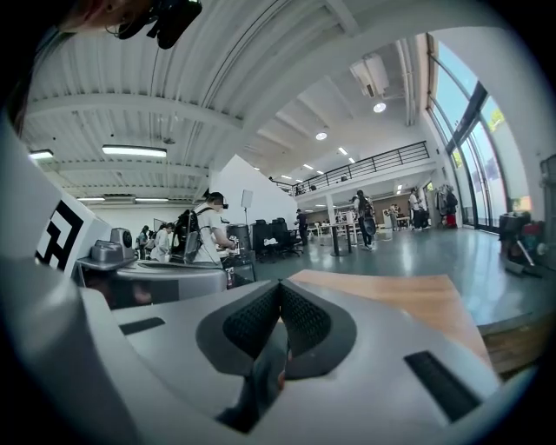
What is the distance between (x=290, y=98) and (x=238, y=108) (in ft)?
2.667

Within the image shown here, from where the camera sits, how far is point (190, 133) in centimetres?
180.2

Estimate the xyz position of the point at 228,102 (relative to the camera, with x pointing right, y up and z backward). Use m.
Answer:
(-0.729, 1.611, -1.410)

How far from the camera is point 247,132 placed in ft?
5.967

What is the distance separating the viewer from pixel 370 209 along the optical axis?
2.875 m

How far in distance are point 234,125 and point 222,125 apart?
0.615 feet

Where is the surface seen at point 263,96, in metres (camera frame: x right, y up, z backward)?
(-0.229, 1.599, -1.354)

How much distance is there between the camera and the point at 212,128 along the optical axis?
183.4cm

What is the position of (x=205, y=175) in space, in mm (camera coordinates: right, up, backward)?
(-2002, 1115, -3106)

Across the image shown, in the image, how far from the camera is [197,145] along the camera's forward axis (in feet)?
7.128

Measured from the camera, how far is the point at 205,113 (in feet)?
4.593

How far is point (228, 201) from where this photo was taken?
3.284 m

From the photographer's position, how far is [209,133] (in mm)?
1939

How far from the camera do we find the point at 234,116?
1.691 meters
